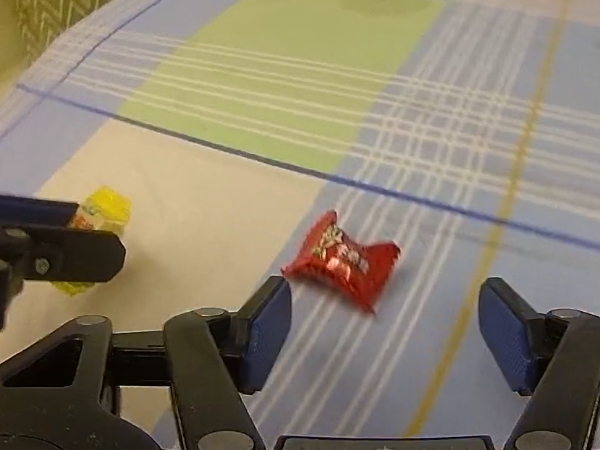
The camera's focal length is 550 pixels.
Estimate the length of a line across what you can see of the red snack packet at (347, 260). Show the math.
Physical size ≈ 3.4 cm
Opposite edges: (304, 241), (387, 278)
Size in the image = √((387 − 304)² + (278 − 241)²) = 91 px
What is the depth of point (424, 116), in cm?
26.2
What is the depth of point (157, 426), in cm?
14.1
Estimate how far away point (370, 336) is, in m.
0.178
